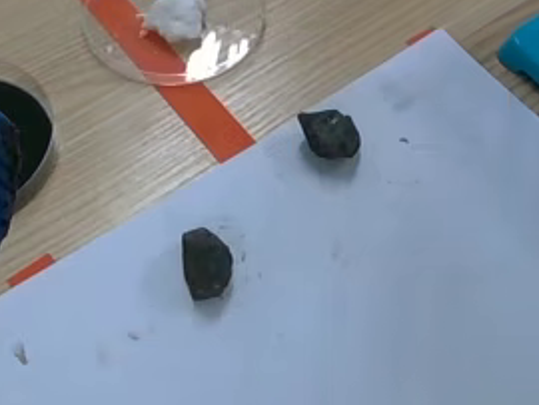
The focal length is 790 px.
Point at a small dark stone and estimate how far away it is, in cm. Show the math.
Location: (208, 260)
Opposite edges: (203, 227), (212, 299)
Apparent size = √((212 - 203)² + (299 - 227)²) = 73 px
Real size ≈ 2.7 cm
Distance from the camera = focal length · real size / apparent size = 790 · 2.7 / 73 = 29.2 cm
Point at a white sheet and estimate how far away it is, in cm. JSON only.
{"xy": [434, 404], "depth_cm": 28.8}
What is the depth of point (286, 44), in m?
0.386
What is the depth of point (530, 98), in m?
0.370
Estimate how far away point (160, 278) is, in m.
0.314
